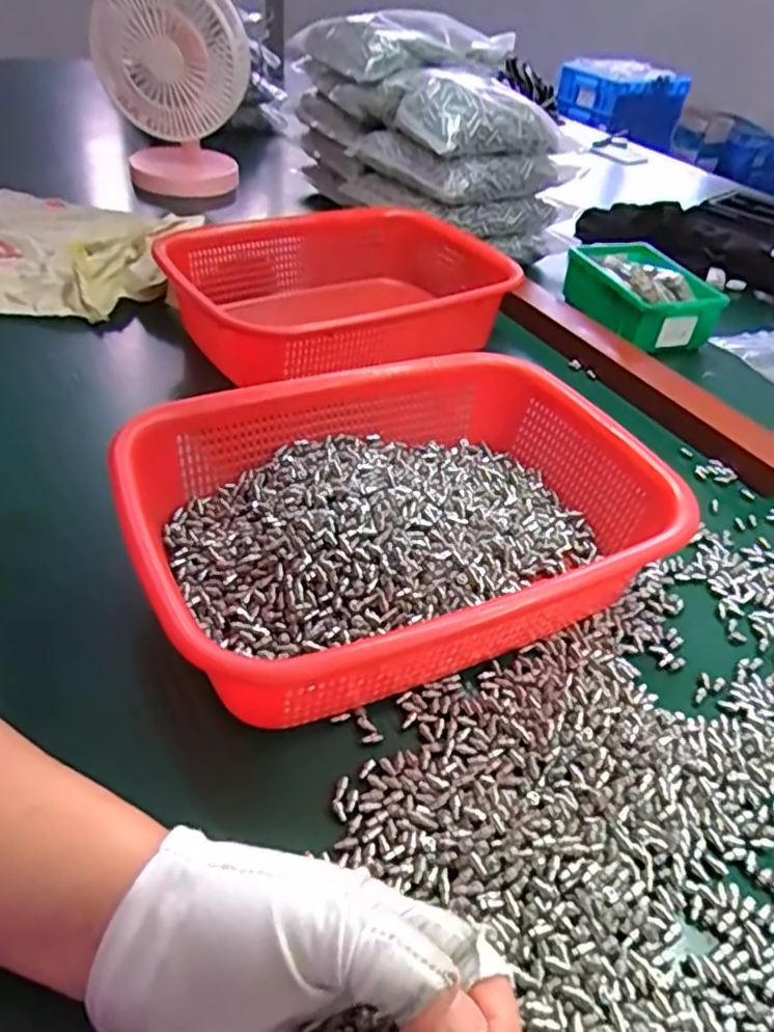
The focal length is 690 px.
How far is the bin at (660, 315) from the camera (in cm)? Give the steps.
Edge pixels: (569, 249), (708, 339)
Actual span ≈ 17.1 cm
Span in the image = √((708 − 569)² + (339 − 249)²) = 166 px
Depth = focal length × actual span ÷ span in the image = 690 × 17.1 ÷ 166 = 71.1 cm
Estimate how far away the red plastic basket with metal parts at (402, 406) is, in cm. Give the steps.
Edge pixels: (161, 629), (647, 446)
Actual span ≈ 29.7 cm
Span in the image = √((647 − 161)² + (629 − 446)²) = 519 px
Depth = focal length × actual span ÷ span in the image = 690 × 29.7 ÷ 519 = 39.5 cm
